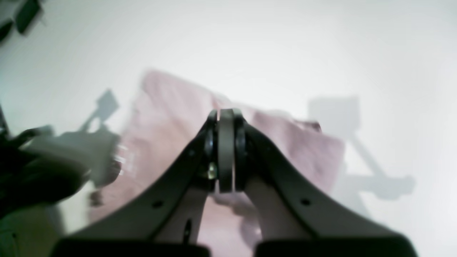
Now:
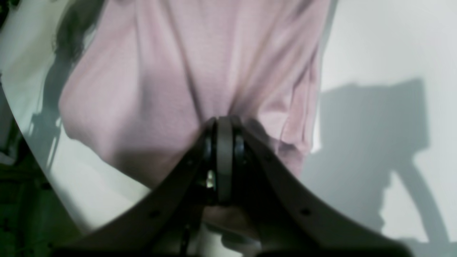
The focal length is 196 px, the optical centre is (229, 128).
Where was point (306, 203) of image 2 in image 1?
on the gripper
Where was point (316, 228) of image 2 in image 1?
on the gripper
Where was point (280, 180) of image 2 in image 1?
on the gripper
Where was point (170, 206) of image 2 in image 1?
on the gripper
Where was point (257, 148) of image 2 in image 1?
on the gripper
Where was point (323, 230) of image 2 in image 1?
on the gripper
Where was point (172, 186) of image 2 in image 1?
on the gripper
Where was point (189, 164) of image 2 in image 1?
on the gripper
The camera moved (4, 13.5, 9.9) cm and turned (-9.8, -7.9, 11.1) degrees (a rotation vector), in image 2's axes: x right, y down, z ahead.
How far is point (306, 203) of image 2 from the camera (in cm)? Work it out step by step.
In image 1: it moves with the camera, so can't triangulate
Depth ≈ 5.7 cm
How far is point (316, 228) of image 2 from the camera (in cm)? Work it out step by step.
In image 1: it moves with the camera, so can't triangulate
Depth ≈ 4.8 cm
